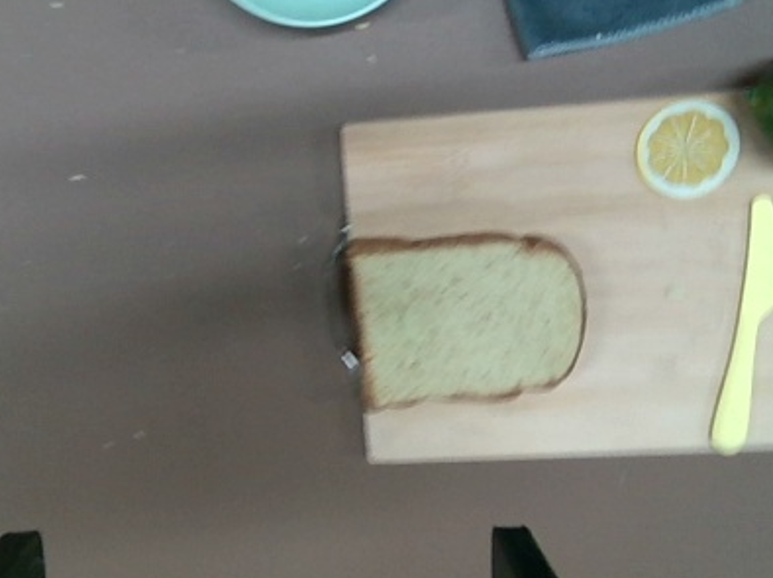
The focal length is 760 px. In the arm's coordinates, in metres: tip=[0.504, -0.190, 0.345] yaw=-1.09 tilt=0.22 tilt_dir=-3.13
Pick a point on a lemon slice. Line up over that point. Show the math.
Lemon slice: at (689, 144)
Spot straight below the gripper: (349, 196)
Offset right in the image ≈ 0.201 m
Offset up in the image ≈ 0.034 m
Image right, in the arm's axes = (cos(yaw), sin(yaw)) = (cos(-1.09), sin(-1.09)) = (0.462, -0.887)
Image up, in the arm's axes = (-sin(yaw), cos(yaw)) = (0.887, 0.462)
Move = offset right · image right + offset up · image up = 0.201 · (0.462, -0.887) + 0.034 · (0.887, 0.462) = (0.123, -0.163) m
New position = tip + move = (0.504, -0.190) + (0.123, -0.163) = (0.627, -0.353) m
Distance to move = √(0.123² + (-0.163)²) = 0.204 m
Already lined up (within 0.02 m)? 0.204 ≥ 0.02, so no
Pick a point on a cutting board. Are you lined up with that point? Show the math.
Cutting board: at (540, 171)
Spot straight below the gripper: (349, 196)
Offset right in the image ≈ 0.116 m
Offset up in the image ≈ 0.016 m
Image right, in the arm's axes = (cos(yaw), sin(yaw)) = (cos(-1.09), sin(-1.09)) = (0.462, -0.887)
Image up, in the arm's axes = (-sin(yaw), cos(yaw)) = (0.887, 0.462)
Move = offset right · image right + offset up · image up = 0.116 · (0.462, -0.887) + 0.016 · (0.887, 0.462) = (0.068, -0.096) m
New position = tip + move = (0.504, -0.190) + (0.068, -0.096) = (0.572, -0.286) m
Distance to move = √(0.068² + (-0.096)²) = 0.118 m
Lined up (within 0.02 m)? 0.118 ≥ 0.02, so no
